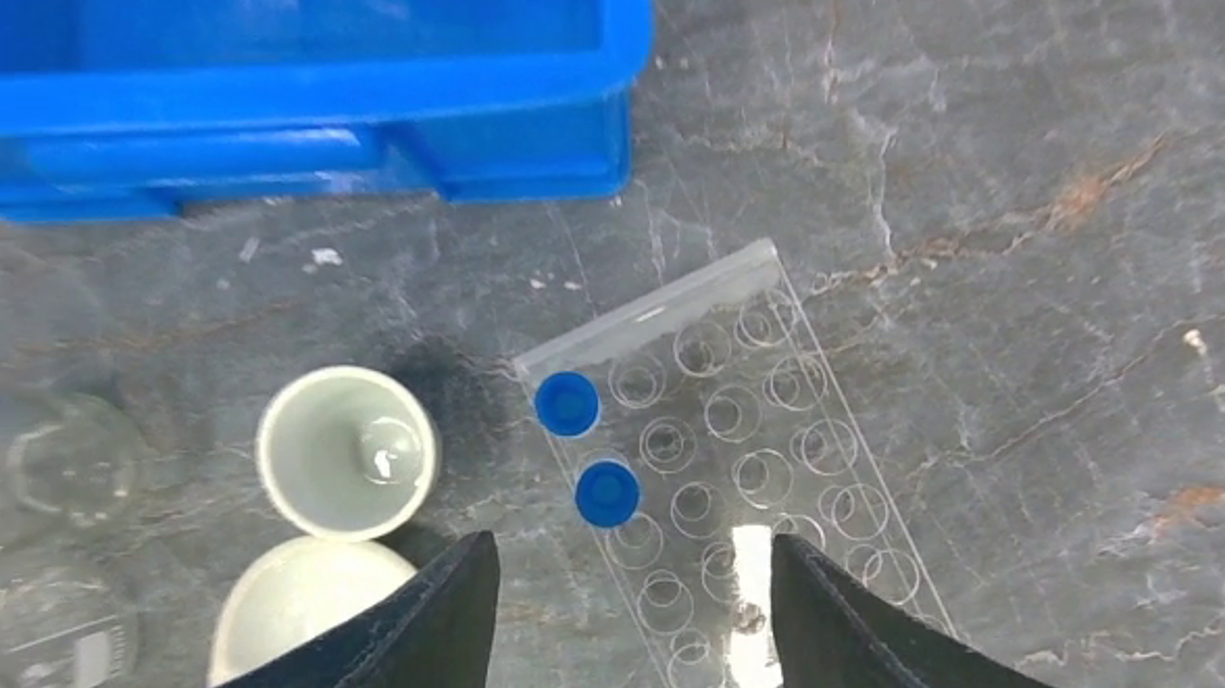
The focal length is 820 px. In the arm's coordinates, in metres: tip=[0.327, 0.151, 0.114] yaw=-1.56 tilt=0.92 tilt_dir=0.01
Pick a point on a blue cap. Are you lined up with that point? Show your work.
Blue cap: pixel (609, 488)
Going straight down, the gripper lands at: (637, 527)
Gap right in the picture ≈ -0.005 m
Gap up in the picture ≈ 0.011 m
Picture right, in the arm's axes = (cos(yaw), sin(yaw)) = (cos(-1.56), sin(-1.56)) = (0.011, -1.000)
Picture up, in the arm's axes = (-sin(yaw), cos(yaw)) = (1.000, 0.011)
Move = gap right × picture right + gap up × picture up = -0.005 × (0.011, -1.000) + 0.011 × (1.000, 0.011) = (0.011, 0.005) m
Goal = tip + move = (0.327, 0.151) + (0.011, 0.005) = (0.338, 0.156) m
Distance to move = √(0.011² + 0.005²) = 0.012 m
Lined up (within 0.02 m)? 0.012 < 0.02, so yes
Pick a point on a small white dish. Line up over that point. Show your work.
Small white dish: pixel (307, 584)
Going straight down, the gripper lands at: (637, 527)
Gap right in the picture ≈ -0.091 m
Gap up in the picture ≈ -0.014 m
Picture right, in the arm's axes = (cos(yaw), sin(yaw)) = (cos(-1.56), sin(-1.56)) = (0.011, -1.000)
Picture up, in the arm's axes = (-sin(yaw), cos(yaw)) = (1.000, 0.011)
Move = gap right × picture right + gap up × picture up = -0.091 × (0.011, -1.000) + (-0.014) × (1.000, 0.011) = (-0.015, 0.091) m
Goal = tip + move = (0.327, 0.151) + (-0.015, 0.091) = (0.312, 0.242) m
Distance to move = √((-0.015)² + 0.091²) = 0.092 m
Already lined up (within 0.02 m)? 0.092 ≥ 0.02, so no
